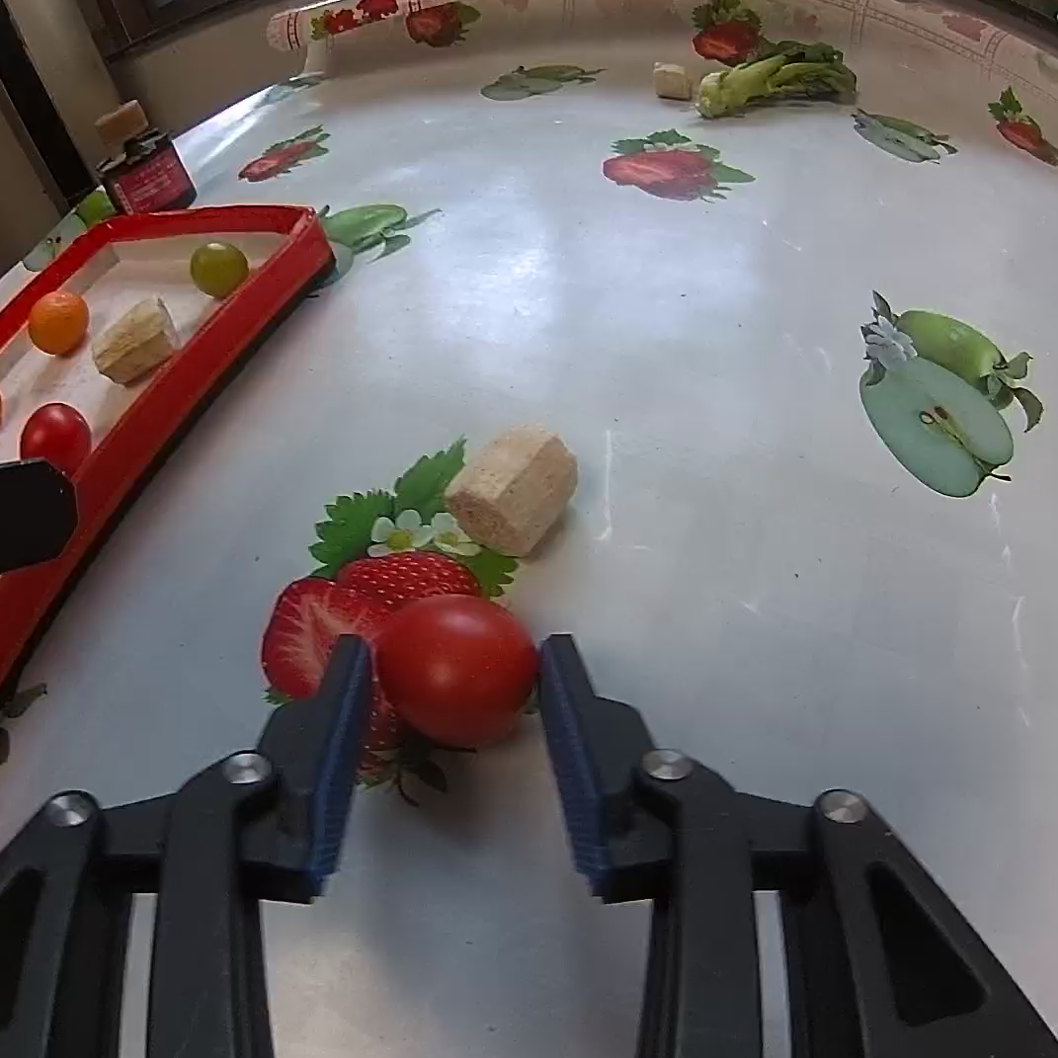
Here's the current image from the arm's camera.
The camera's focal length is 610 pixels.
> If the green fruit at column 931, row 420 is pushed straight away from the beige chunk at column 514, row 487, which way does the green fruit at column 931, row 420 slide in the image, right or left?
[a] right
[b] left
a
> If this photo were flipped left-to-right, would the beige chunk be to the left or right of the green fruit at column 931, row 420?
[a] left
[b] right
b
